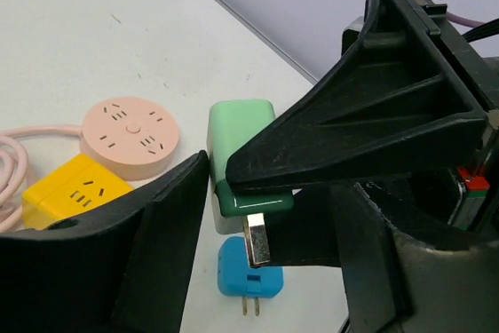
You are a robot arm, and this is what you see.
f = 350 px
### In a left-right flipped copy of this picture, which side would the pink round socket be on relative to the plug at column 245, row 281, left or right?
right

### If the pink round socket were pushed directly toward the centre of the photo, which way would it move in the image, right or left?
right

